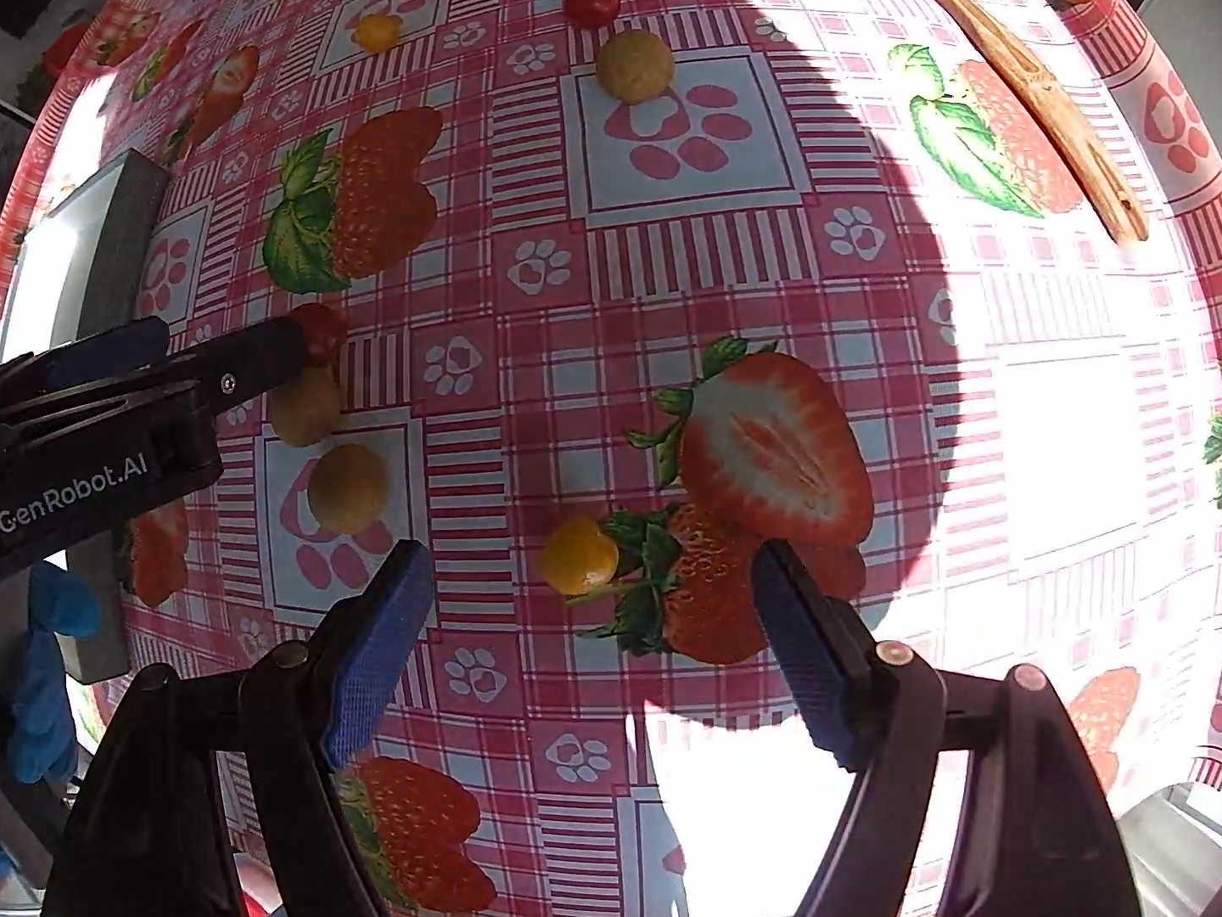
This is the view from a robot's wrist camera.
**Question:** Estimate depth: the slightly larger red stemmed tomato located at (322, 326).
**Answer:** 149 mm

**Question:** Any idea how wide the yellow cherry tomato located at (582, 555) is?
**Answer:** 19 mm

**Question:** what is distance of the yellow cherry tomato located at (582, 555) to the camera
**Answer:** 125 mm

